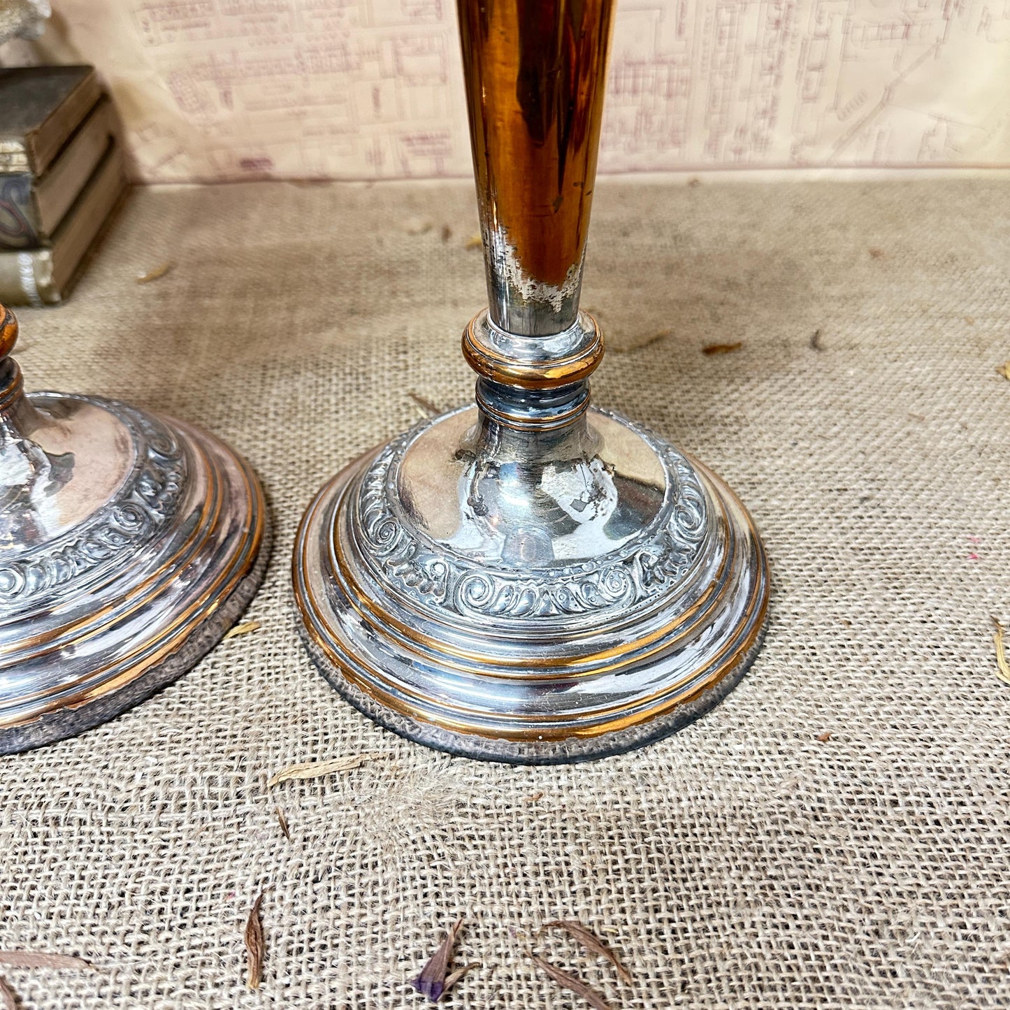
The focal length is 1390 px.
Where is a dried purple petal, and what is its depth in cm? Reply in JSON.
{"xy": [437, 968], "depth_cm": 32.3}
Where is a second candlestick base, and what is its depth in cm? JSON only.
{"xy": [528, 586], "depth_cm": 35.7}
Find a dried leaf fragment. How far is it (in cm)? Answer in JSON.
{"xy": [324, 767], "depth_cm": 36.2}
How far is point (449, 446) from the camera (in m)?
0.390
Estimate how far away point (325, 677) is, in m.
0.384
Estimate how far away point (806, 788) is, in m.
0.356
